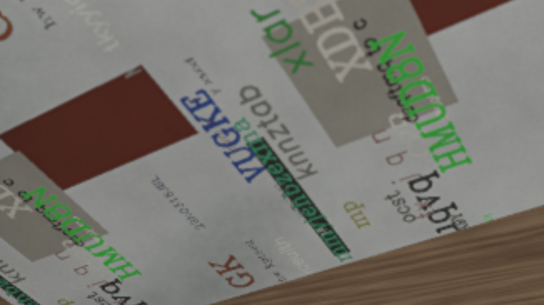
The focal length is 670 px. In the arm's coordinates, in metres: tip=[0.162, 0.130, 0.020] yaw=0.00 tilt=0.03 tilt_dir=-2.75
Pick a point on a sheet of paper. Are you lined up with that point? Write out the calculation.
Sheet of paper: pixel (244, 0)
Spot straight below the gripper: (282, 9)
Offset right in the image: about -0.009 m
Offset up in the image: about 0.002 m
Image right, in the arm's axes = (cos(yaw), sin(yaw)) = (cos(0.00), sin(0.00)) = (1.000, 0.000)
Image up, in the arm's axes = (-sin(yaw), cos(yaw)) = (0.000, 1.000)
Move = offset right * image right + offset up * image up = -0.009 * (1.000, 0.000) + 0.002 * (0.000, 1.000) = (-0.009, 0.002) m
New position = tip + move = (0.162, 0.130) + (-0.009, 0.002) = (0.153, 0.132) m
Distance to move = sqrt((-0.009)^2 + 0.002^2) = 0.009 m
Lined up (within 0.02 m)? 0.009 < 0.02, so yes
